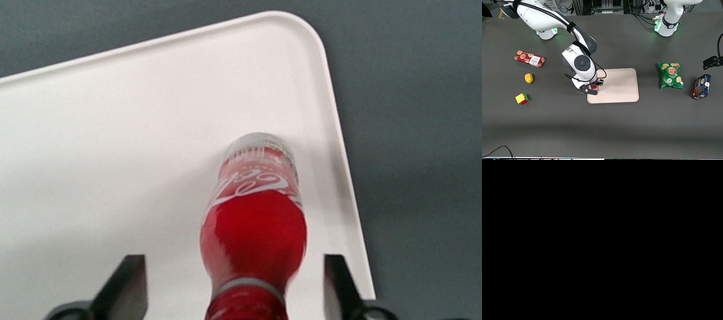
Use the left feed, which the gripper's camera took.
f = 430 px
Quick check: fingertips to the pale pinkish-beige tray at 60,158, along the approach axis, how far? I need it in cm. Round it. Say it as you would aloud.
sixteen centimetres
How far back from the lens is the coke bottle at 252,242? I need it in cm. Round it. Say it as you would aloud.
seventeen centimetres
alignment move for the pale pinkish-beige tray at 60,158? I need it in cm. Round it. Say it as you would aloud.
left: thirteen centimetres and up: one centimetre
